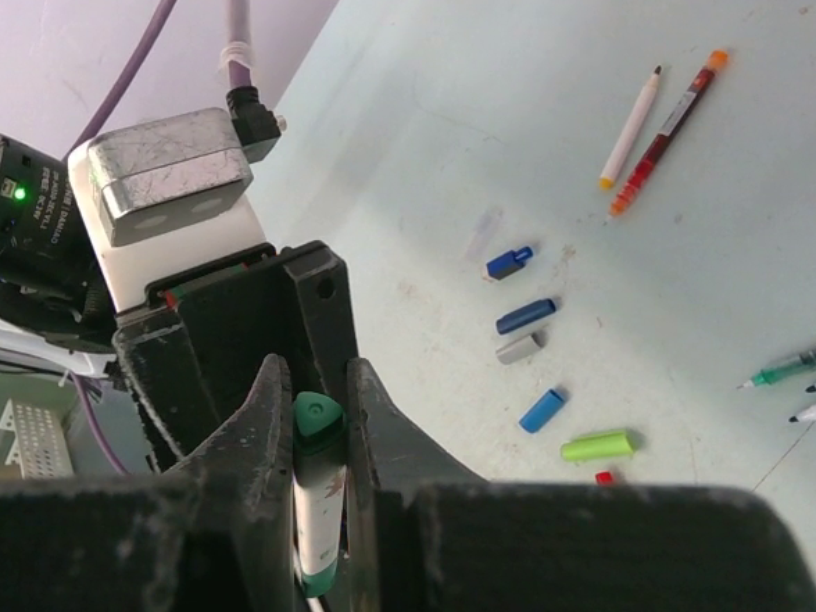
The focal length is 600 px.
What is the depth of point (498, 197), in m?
0.47
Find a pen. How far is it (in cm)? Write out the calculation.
Location: (634, 122)
Opposite edges: (602, 188), (661, 67)
Span in the image = √((661 - 602)² + (188 - 67)²) = 135 px
True span ≈ 8.9 cm
Distance = focal length × true span / span in the image = 600 × 8.9 / 135 = 39.6 cm
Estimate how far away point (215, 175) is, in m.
0.17
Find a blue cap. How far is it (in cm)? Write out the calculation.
Location: (548, 404)
Opposite edges: (525, 429), (559, 394)
Span in the image = √((559 - 525)² + (429 - 394)²) = 49 px
True span ≈ 3.1 cm
Distance = focal length × true span / span in the image = 600 × 3.1 / 49 = 38.0 cm
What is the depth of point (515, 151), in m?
0.47
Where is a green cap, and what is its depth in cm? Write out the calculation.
Location: (609, 444)
Opposite edges: (560, 451), (630, 441)
Span in the image = √((630 - 560)² + (451 - 441)²) = 71 px
True span ≈ 4.0 cm
Distance = focal length × true span / span in the image = 600 × 4.0 / 71 = 33.8 cm
